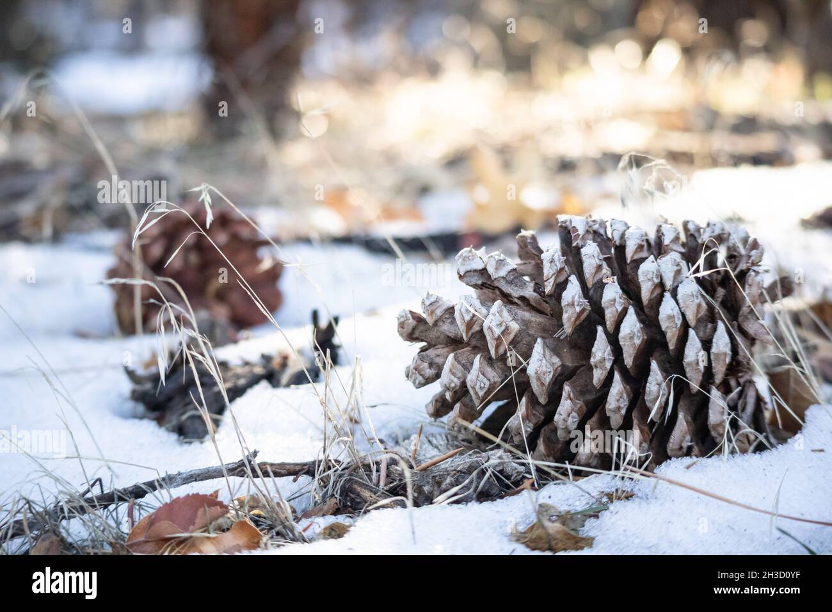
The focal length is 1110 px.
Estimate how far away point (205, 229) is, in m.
0.504
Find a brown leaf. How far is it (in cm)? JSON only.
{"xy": [175, 522], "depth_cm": 32.6}
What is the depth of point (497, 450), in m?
0.352
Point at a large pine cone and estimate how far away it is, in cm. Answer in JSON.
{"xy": [601, 343], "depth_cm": 33.5}
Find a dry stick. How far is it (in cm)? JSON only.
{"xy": [438, 460], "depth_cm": 34.9}
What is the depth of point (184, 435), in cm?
38.9
